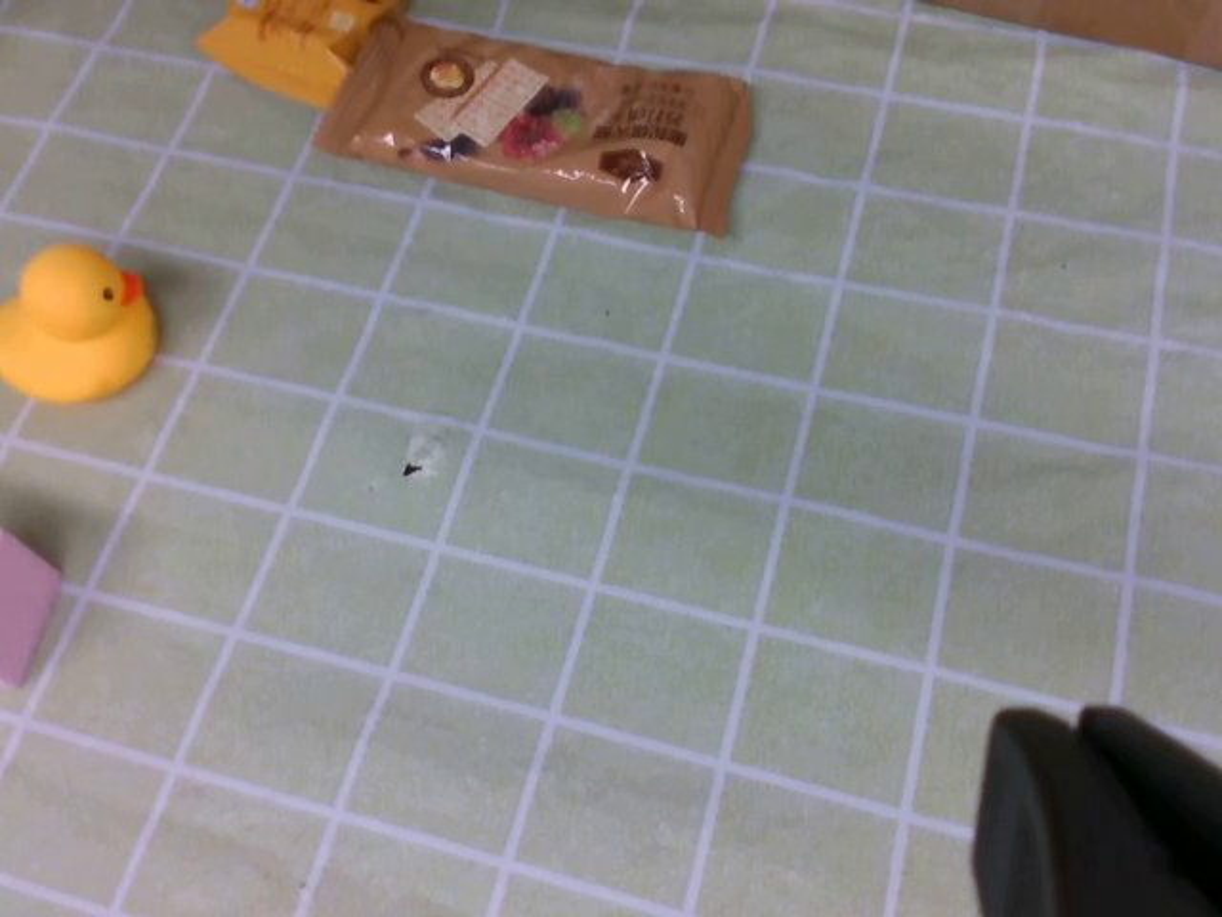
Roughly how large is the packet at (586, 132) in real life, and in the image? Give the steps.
Actual span ≈ 14.1 cm
Opposite edges: (341, 90), (744, 160)
Span in the image = √((744 − 341)² + (160 − 90)²) = 409 px
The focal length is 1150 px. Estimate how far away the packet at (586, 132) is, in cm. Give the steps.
Depth = focal length × actual span ÷ span in the image = 1150 × 14.1 ÷ 409 = 39.6 cm
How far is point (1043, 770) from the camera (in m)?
0.10
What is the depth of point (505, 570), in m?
0.34
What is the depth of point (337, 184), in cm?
40.3
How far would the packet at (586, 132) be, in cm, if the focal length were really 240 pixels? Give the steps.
Depth = focal length × actual span ÷ span in the image = 240 × 14.1 ÷ 409 = 8.3 cm
